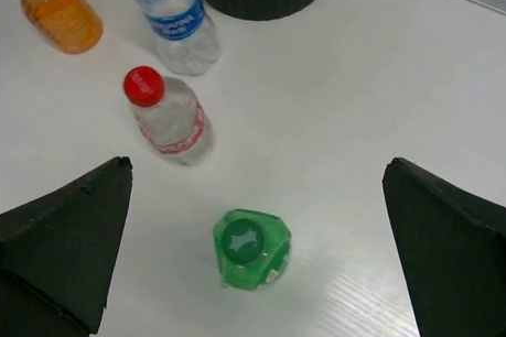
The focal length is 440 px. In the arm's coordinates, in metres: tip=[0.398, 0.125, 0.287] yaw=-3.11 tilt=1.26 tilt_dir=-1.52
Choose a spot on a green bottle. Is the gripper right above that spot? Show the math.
Green bottle: pixel (251, 249)
Where the gripper would land: (276, 232)
Gap right in the picture ~ -0.014 m
Gap up in the picture ~ -0.015 m
Picture right, in the arm's axes = (cos(yaw), sin(yaw)) = (cos(-3.11), sin(-3.11)) = (-1.000, -0.032)
Picture up, in the arm's axes = (-sin(yaw), cos(yaw)) = (0.032, -1.000)
Move = gap right * picture right + gap up * picture up = -0.014 * (-1.000, -0.032) + (-0.015) * (0.032, -1.000) = (0.014, 0.015) m
Target = tip + move = (0.398, 0.125) + (0.014, 0.015) = (0.412, 0.140) m
Distance to move = sqrt(0.014**2 + 0.015**2) = 0.021 m
Lined up (within 0.02 m)? 0.021 >= 0.02, so no
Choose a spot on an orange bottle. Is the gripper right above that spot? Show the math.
Orange bottle: pixel (57, 7)
Where the gripper would land: (276, 232)
Gap right in the picture ~ -0.225 m
Gap up in the picture ~ 0.235 m
Picture right, in the arm's axes = (cos(yaw), sin(yaw)) = (cos(-3.11), sin(-3.11)) = (-1.000, -0.032)
Picture up, in the arm's axes = (-sin(yaw), cos(yaw)) = (0.032, -1.000)
Move = gap right * picture right + gap up * picture up = -0.225 * (-1.000, -0.032) + 0.235 * (0.032, -1.000) = (0.233, -0.228) m
Target = tip + move = (0.398, 0.125) + (0.233, -0.228) = (0.631, -0.103) m
Distance to move = sqrt(0.233**2 + (-0.228)**2) = 0.326 m
Lined up (within 0.02 m)? 0.326 >= 0.02, so no
